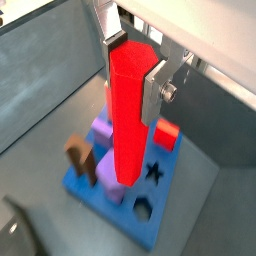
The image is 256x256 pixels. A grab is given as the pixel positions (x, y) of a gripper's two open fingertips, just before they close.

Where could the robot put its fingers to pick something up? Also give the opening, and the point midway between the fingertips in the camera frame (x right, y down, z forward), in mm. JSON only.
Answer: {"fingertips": [[150, 129], [180, 144]], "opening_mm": 79, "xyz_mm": [100, 17, 394]}

